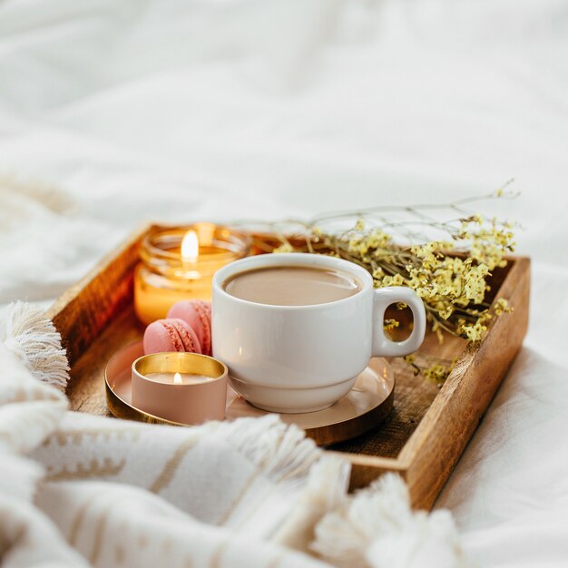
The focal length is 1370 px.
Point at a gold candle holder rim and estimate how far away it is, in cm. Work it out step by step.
Pixel: (180, 366)
Opposite edges: (132, 363), (228, 369)
Size in pixels = √((228 − 132)² + (369 − 363)²) = 96 px
Actual size ≈ 5.2 cm
Distance = focal length × actual size / size in pixels = 1370 × 5.2 / 96 = 74.2 cm
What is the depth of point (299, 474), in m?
0.648
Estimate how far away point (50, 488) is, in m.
0.631
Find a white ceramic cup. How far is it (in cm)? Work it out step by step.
Pixel: (304, 337)
Opposite edges: (213, 349), (424, 322)
Size in pixels = √((424 − 213)² + (349 − 322)²) = 213 px
Actual size ≈ 11.1 cm
Distance = focal length × actual size / size in pixels = 1370 × 11.1 / 213 = 71.4 cm
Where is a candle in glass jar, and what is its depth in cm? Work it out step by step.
Pixel: (181, 265)
Opposite edges: (134, 299), (235, 230)
Size in pixels = √((235 − 134)² + (299 − 230)²) = 122 px
Actual size ≈ 7.9 cm
Distance = focal length × actual size / size in pixels = 1370 × 7.9 / 122 = 88.7 cm
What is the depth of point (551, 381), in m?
0.844
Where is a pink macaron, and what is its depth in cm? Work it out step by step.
Pixel: (171, 337)
Opposite edges: (144, 336), (198, 339)
Size in pixels = √((198 − 144)² + (339 − 336)²) = 54 px
Actual size ≈ 3.0 cm
Distance = focal length × actual size / size in pixels = 1370 × 3.0 / 54 = 76.1 cm
